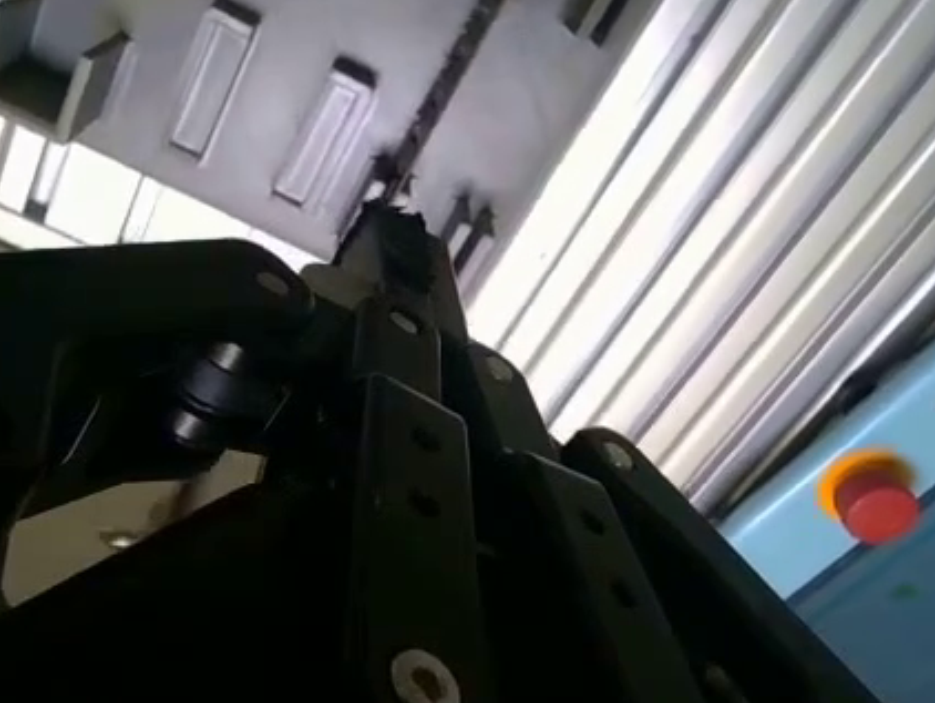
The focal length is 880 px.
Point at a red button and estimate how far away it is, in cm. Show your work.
Pixel: (880, 506)
Opposite edges: (859, 470), (894, 540)
Apparent size = √((894 - 859)² + (540 - 470)²) = 78 px
Real size ≈ 3.0 cm
Distance = focal length · real size / apparent size = 880 · 3.0 / 78 = 33.8 cm
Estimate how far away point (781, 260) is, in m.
0.35
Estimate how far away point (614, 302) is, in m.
0.36
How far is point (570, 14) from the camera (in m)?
0.30
